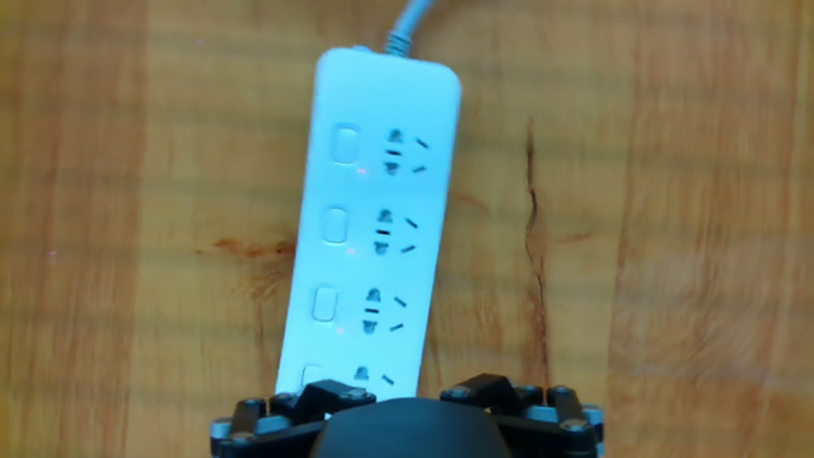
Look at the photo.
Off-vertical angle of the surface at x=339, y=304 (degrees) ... 89°
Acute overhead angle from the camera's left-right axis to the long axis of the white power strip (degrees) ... 82°
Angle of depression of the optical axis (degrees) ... 85°
